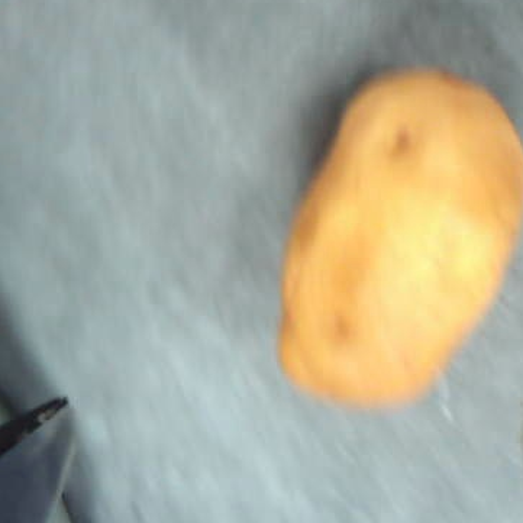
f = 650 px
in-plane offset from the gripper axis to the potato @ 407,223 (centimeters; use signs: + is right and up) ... (+2.4, +3.0)
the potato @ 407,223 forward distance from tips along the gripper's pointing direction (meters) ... 0.040
